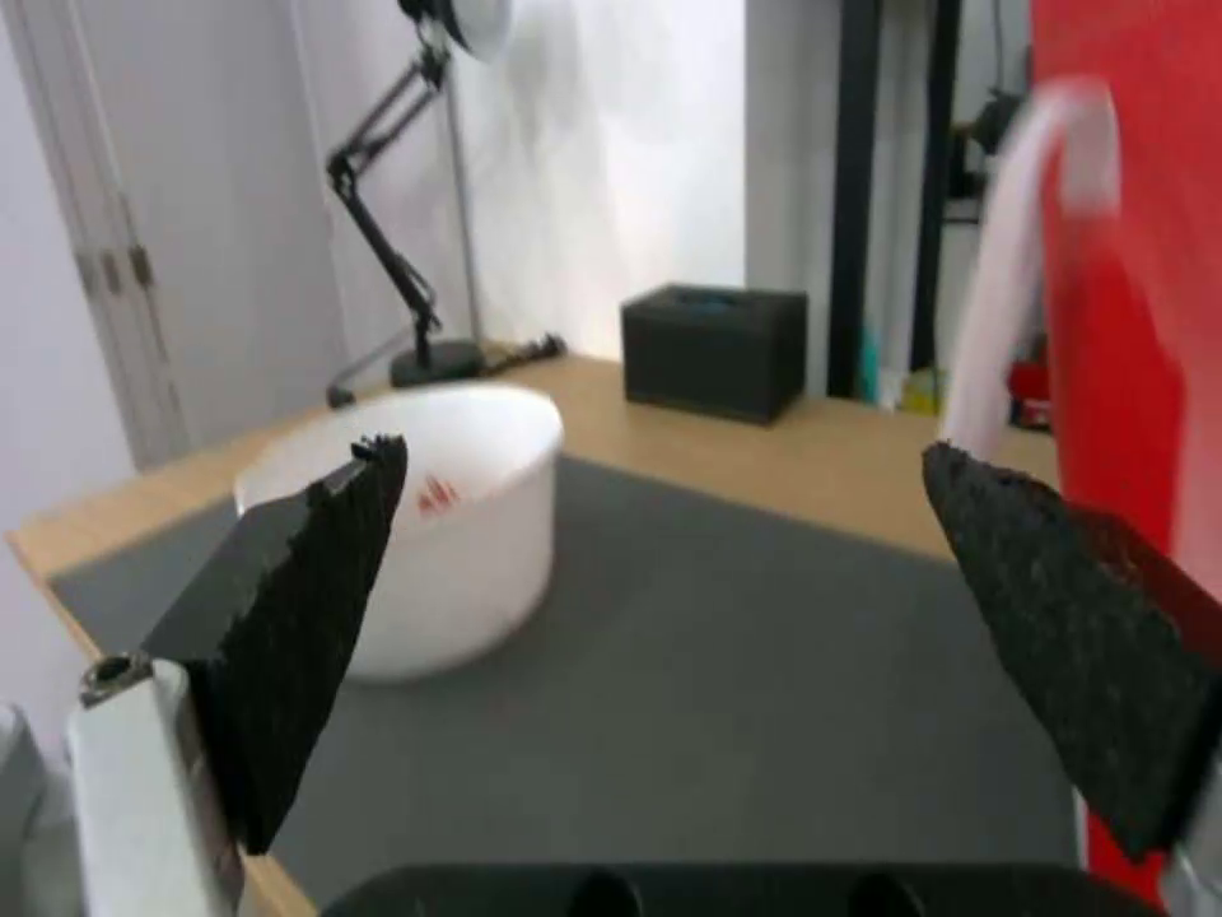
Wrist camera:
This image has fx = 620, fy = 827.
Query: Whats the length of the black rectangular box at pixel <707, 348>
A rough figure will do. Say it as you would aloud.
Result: Two hundred twenty-three millimetres
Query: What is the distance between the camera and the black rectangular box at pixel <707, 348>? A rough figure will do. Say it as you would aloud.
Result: Seven hundred thirty-two millimetres
